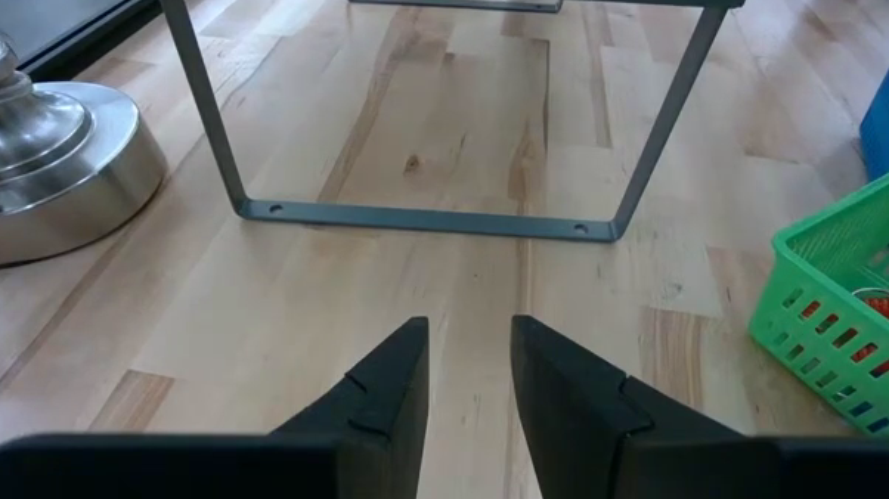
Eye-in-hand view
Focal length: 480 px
Relative to the gripper, how far over to the left or right is the blue bin at [876, 157]?
right: 27.2 cm
What's the tool-frame vertical offset between the gripper's line and the blue bin at [876, 157]?
up: 0.8 cm
From where this photo was taken, how far away is the blue bin at [876, 157]?
~30.0 cm
